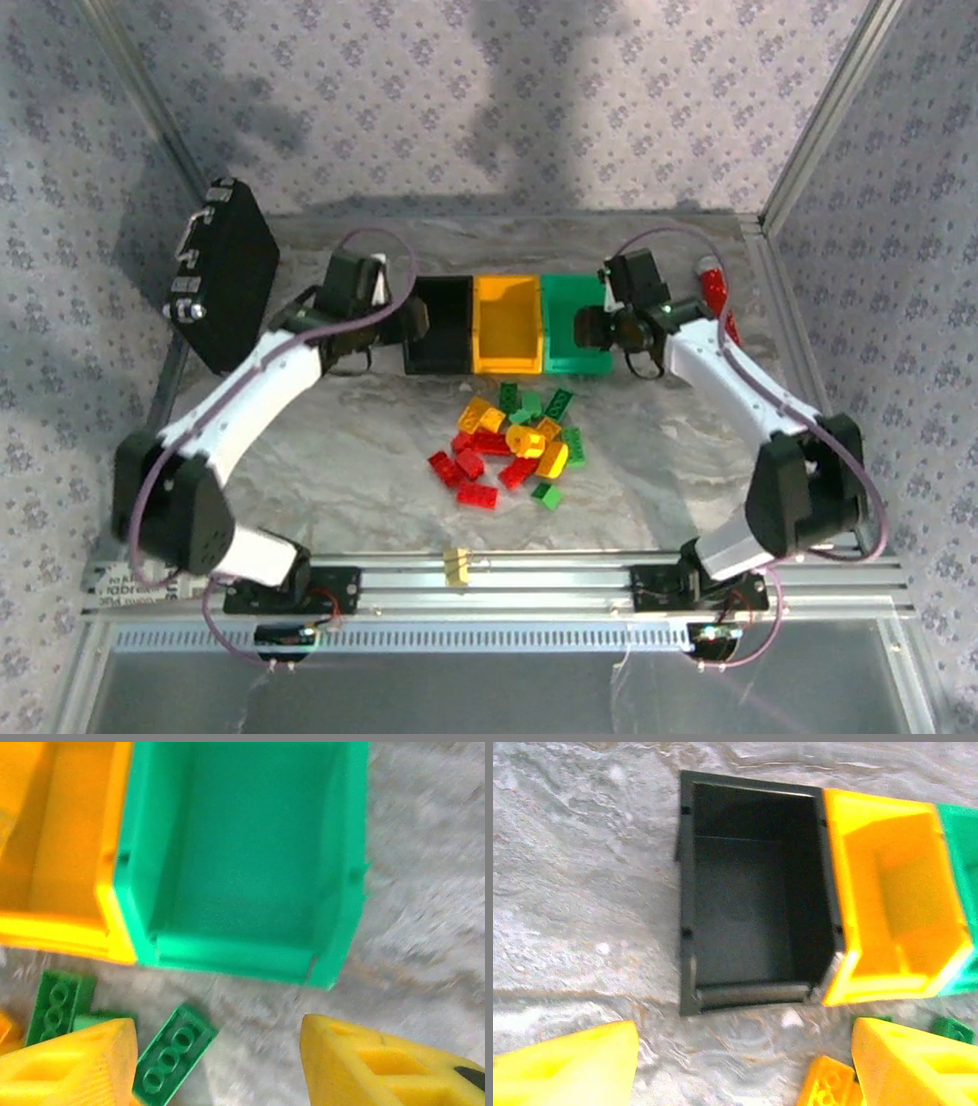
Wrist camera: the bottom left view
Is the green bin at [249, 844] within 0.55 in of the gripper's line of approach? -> no
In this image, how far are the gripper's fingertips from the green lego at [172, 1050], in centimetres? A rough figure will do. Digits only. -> 14
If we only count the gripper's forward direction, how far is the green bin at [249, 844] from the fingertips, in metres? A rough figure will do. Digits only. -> 0.17
